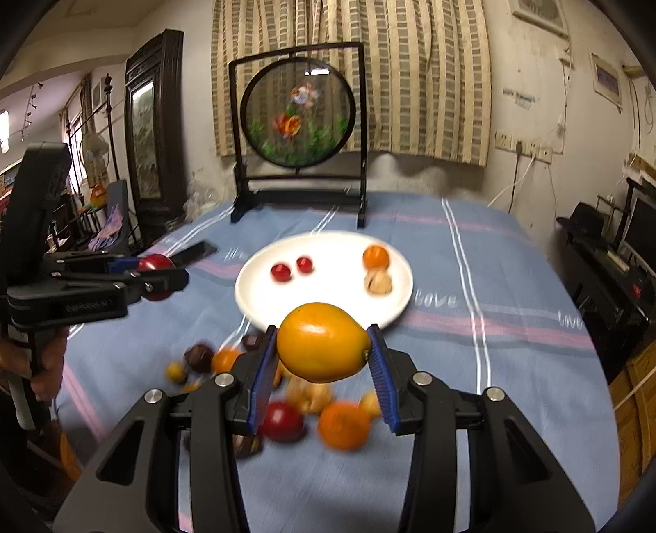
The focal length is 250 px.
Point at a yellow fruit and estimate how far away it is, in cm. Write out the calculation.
Location: (322, 345)
Opposite edges: (289, 313), (352, 374)
Span in the image = sqrt((352 - 289)^2 + (374 - 313)^2) = 88 px
Actual span ≈ 3.9 cm
Depth = focal length * actual span / span in the image = 250 * 3.9 / 88 = 11.1 cm
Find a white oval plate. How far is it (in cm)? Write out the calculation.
Location: (335, 282)
Opposite edges: (236, 282), (412, 278)
Span in the image = sqrt((412 - 236)^2 + (282 - 278)^2) = 176 px
Actual span ≈ 25.5 cm
Depth = focal length * actual span / span in the image = 250 * 25.5 / 176 = 36.2 cm
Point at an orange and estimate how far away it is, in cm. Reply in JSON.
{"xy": [342, 426], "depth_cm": 17.4}
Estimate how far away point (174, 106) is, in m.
1.174
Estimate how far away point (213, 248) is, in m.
0.501
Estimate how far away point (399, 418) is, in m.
0.062
